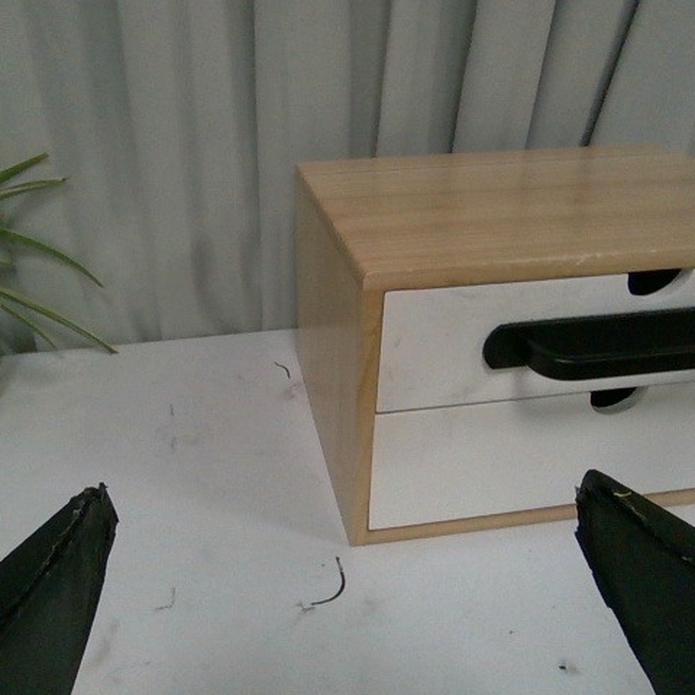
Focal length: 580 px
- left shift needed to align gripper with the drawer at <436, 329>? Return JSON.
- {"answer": false}
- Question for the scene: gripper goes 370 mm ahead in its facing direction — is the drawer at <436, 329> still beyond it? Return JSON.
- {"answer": false}
